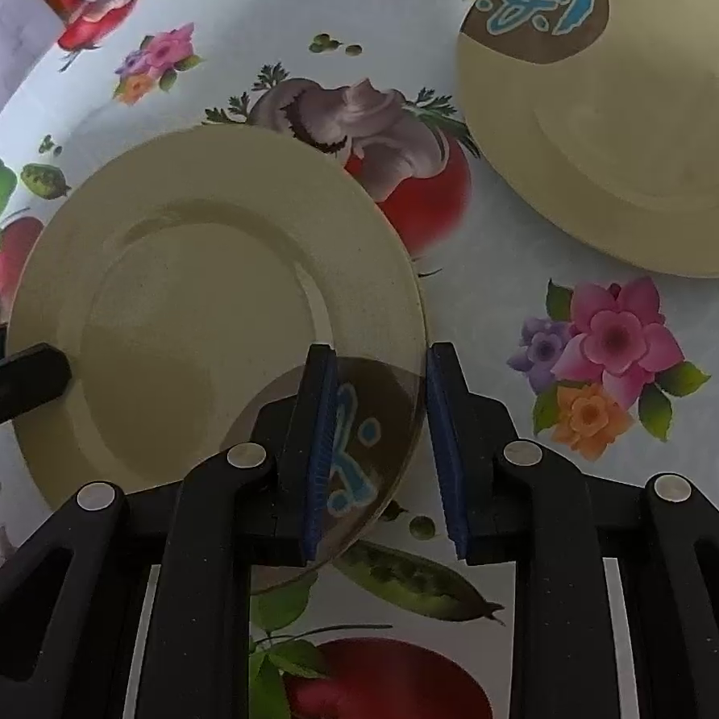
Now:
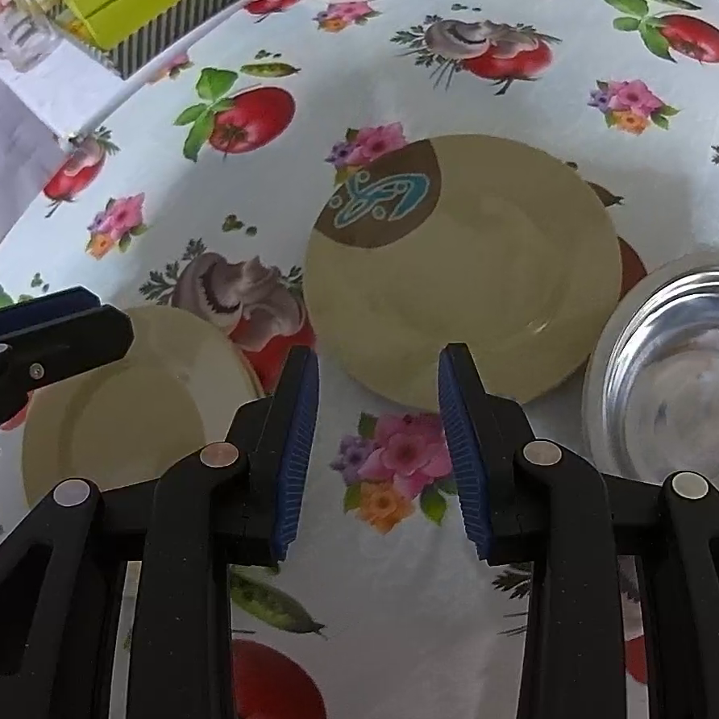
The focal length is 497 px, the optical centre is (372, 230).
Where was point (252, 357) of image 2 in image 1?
[379, 205]
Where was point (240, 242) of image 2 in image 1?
[338, 64]
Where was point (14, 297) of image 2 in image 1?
[16, 172]
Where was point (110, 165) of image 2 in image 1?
[145, 3]
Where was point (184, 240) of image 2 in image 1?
[256, 67]
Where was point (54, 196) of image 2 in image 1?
[71, 46]
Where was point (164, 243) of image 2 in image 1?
[225, 73]
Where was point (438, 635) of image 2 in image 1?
hidden
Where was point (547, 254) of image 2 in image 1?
out of view
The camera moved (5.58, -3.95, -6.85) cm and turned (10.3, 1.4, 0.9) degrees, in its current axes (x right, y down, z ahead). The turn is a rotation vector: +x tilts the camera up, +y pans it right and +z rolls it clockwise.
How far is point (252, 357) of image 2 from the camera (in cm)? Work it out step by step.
Match in image 1: (379, 205)
Lens distortion: small
Corrected for the turn = (379, 205) rotated by (-10.3, -1.4, -0.9) degrees = (367, 295)
Parallax in x = 367 - 252 = 115 px
Pixels from centre = 367 - 372 = -5 px
Depth = (focal length * move right - pixels from centre * move ahead) / parallax = (497 * 5.58 - (-5) * (-6.85)) / 115 = (2773.26 - 34.25) / 115 = 2739.01 / 115 = 23.8 cm
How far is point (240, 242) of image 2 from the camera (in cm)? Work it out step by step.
Match in image 1: (338, 64)
Lens distortion: too large to triangulate
Depth ≈ 27.8 cm
